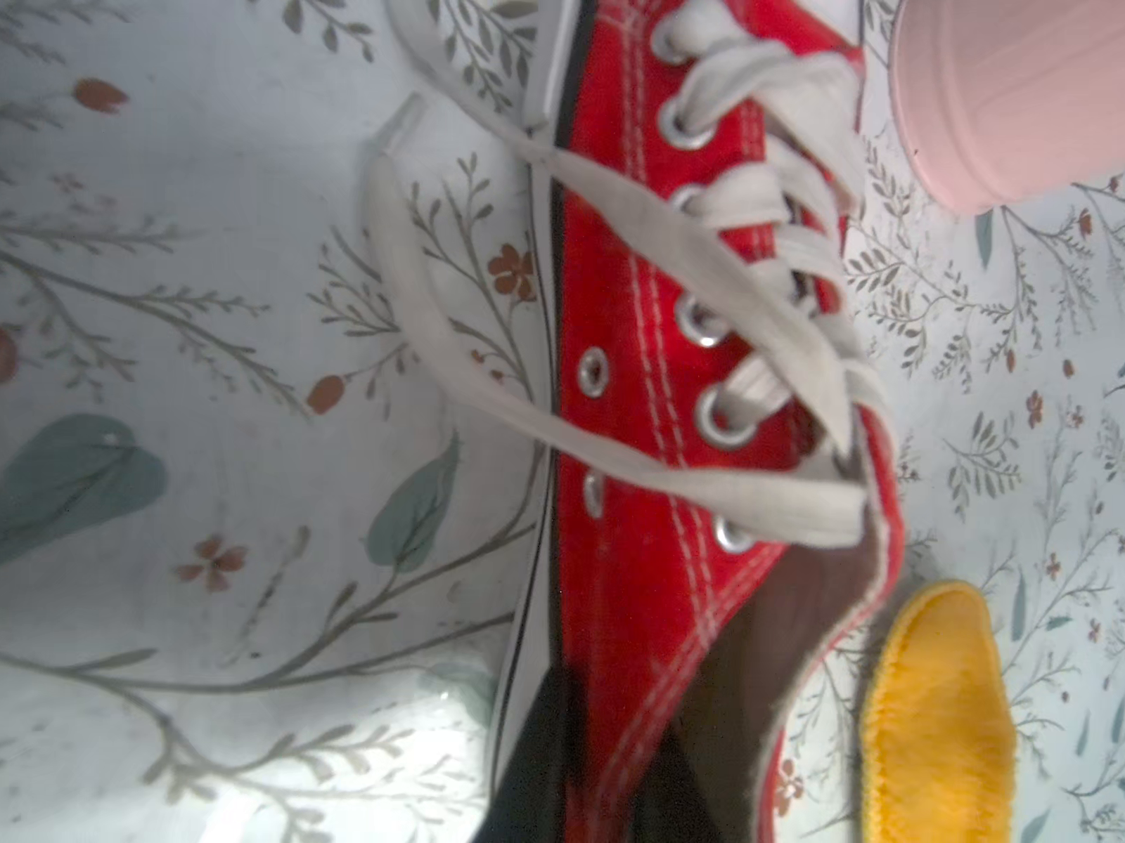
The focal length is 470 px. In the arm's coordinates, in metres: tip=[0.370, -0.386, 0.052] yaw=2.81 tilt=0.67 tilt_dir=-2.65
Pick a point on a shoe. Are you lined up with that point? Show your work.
Shoe: at (723, 549)
Where the gripper would land, going straight down: (539, 633)
Error right in the image: about 0.006 m
Error up in the image: about 0.033 m
Image right, in the arm's axes = (cos(yaw), sin(yaw)) = (cos(2.81), sin(2.81)) = (-0.946, 0.326)
Image up, in the arm's axes = (-sin(yaw), cos(yaw)) = (-0.326, -0.946)
Move = error right * image right + error up * image up = 0.006 * (-0.946, 0.326) + 0.033 * (-0.326, -0.946) = (-0.016, -0.029) m
Target = tip + move = (0.370, -0.386) + (-0.016, -0.029) = (0.354, -0.415) m
Length of the move = sqrt((-0.016)^2 + (-0.029)^2) = 0.033 m
Lined up (within 0.02 m)? 0.033 >= 0.02, so no
